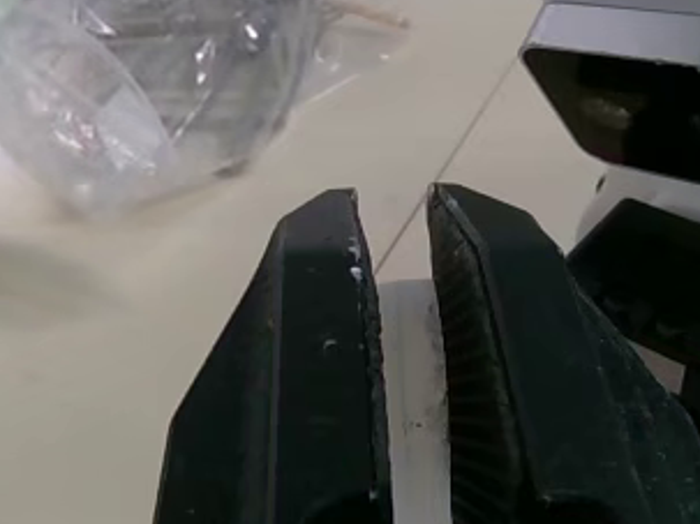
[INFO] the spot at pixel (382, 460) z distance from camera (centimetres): 6.3
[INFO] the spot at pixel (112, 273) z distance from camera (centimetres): 47.6
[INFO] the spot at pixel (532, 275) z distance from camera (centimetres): 7.7
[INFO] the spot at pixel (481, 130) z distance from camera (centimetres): 52.0
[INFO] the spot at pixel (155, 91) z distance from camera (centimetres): 47.7
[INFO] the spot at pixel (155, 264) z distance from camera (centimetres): 47.7
